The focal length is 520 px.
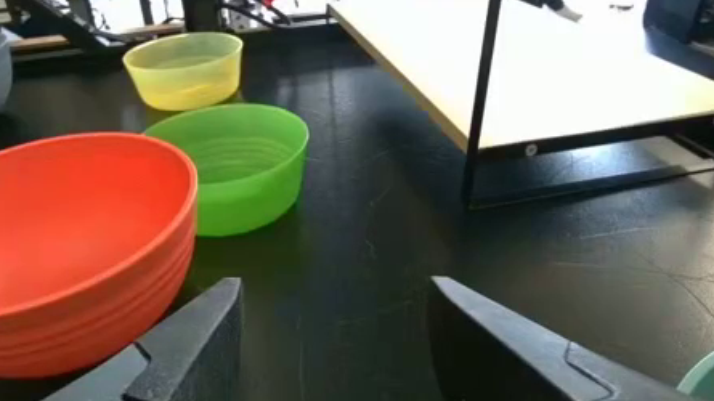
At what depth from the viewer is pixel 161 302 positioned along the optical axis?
235 mm

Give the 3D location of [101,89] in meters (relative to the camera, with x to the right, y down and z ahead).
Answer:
(-0.287, -0.126, 0.565)

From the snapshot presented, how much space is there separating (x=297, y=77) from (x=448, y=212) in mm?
292

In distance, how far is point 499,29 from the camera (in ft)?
1.754

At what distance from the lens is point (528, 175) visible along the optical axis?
385mm

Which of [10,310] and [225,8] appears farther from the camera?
[225,8]

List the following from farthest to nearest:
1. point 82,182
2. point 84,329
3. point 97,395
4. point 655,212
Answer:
point 655,212
point 82,182
point 84,329
point 97,395

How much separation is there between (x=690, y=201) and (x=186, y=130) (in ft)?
1.119

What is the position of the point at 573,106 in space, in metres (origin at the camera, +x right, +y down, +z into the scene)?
(0.144, -0.063, 0.371)

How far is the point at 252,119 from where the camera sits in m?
0.381

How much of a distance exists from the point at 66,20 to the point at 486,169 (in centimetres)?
51.0

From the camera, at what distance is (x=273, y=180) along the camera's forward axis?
313 millimetres

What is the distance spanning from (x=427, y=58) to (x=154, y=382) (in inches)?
17.21

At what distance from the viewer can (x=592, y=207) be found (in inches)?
13.90

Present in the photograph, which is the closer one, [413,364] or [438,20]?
[413,364]

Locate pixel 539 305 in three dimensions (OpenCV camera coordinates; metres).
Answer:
(0.092, 0.054, 0.276)

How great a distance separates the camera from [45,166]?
11.25 inches

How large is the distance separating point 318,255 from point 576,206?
171 millimetres

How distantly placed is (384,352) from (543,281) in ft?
0.330

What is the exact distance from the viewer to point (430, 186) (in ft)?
1.236

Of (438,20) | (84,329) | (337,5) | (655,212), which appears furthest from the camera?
(337,5)

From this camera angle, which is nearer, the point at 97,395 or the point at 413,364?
the point at 97,395

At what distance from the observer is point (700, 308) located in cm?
27.5
